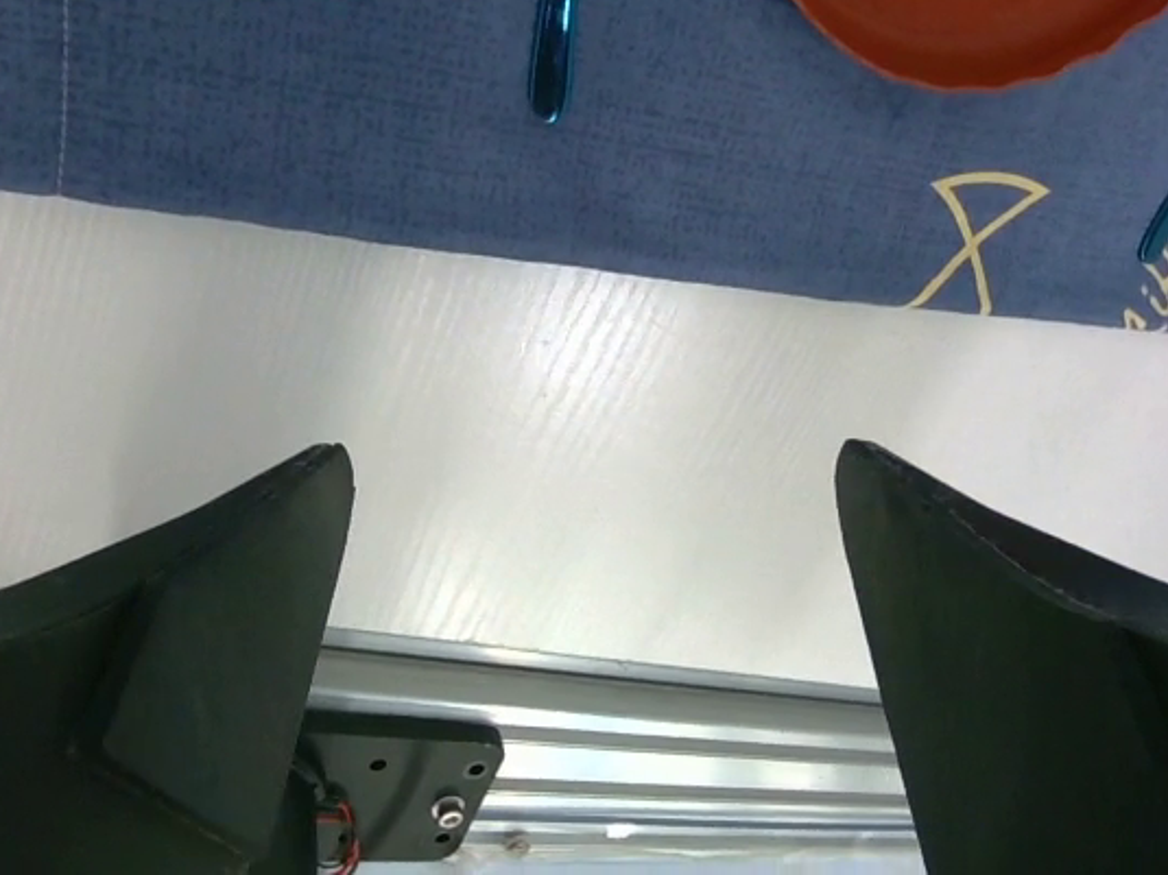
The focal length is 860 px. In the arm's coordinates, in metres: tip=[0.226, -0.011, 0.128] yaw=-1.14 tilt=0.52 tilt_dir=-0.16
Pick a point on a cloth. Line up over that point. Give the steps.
Cloth: pixel (228, 22)
Spot straight below the gripper: (474, 258)
Error right in the image ≈ -0.055 m
Error up in the image ≈ 0.067 m
Image right, in the arm's axes = (cos(yaw), sin(yaw)) = (cos(-1.14), sin(-1.14)) = (0.418, -0.909)
Image up, in the arm's axes = (-sin(yaw), cos(yaw)) = (0.909, 0.418)
Move = error right × image right + error up × image up = -0.055 × (0.418, -0.909) + 0.067 × (0.909, 0.418) = (0.038, 0.078) m
Goal = tip + move = (0.226, -0.011) + (0.038, 0.078) = (0.264, 0.067) m
Length of the move = √(0.038² + 0.078²) = 0.087 m
Already lined up (within 0.02 m)? 0.087 ≥ 0.02, so no
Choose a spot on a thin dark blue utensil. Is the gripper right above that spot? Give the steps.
Thin dark blue utensil: pixel (553, 55)
Spot straight below the gripper: (474, 258)
Error right in the image ≈ 0.025 m
Error up in the image ≈ 0.056 m
Image right, in the arm's axes = (cos(yaw), sin(yaw)) = (cos(-1.14), sin(-1.14)) = (0.418, -0.909)
Image up, in the arm's axes = (-sin(yaw), cos(yaw)) = (0.909, 0.418)
Move = error right × image right + error up × image up = 0.025 × (0.418, -0.909) + 0.056 × (0.909, 0.418) = (0.061, 0.001) m
Goal = tip + move = (0.226, -0.011) + (0.061, 0.001) = (0.287, -0.010) m
Length of the move = √(0.061² + 0.001²) = 0.061 m
Lined up (within 0.02 m)? 0.061 ≥ 0.02, so no
